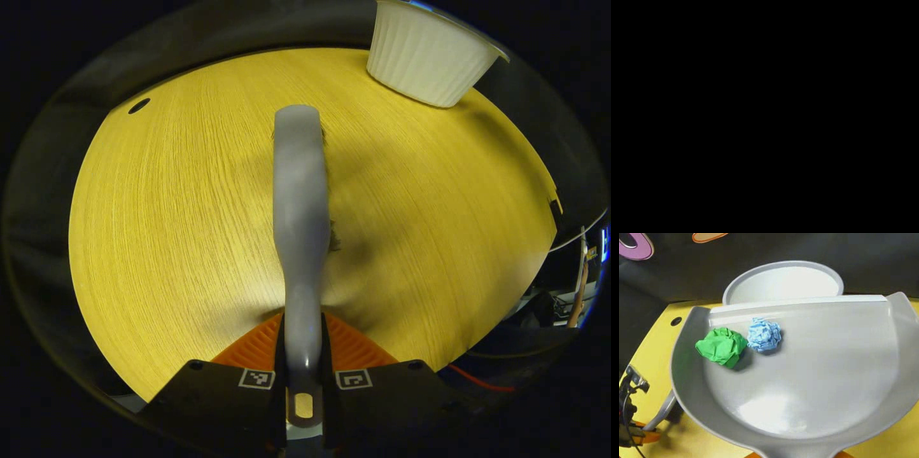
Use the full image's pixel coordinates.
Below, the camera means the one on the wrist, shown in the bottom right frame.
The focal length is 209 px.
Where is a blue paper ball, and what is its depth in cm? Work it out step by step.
Position in the image: (764, 335)
Endpoints: (748, 329), (781, 343)
Apparent size = sqrt((781 - 748)^2 + (343 - 329)^2) = 36 px
Real size: about 3.1 cm
Distance = focal length * real size / apparent size = 209 * 3.1 / 36 = 18.0 cm
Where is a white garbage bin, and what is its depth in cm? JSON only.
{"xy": [782, 282], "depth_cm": 43.5}
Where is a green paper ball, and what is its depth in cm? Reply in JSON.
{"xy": [722, 346], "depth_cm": 16.3}
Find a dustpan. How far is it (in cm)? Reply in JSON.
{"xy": [822, 379], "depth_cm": 15.6}
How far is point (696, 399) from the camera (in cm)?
13.7
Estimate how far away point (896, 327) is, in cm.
16.8
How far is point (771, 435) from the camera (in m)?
0.140
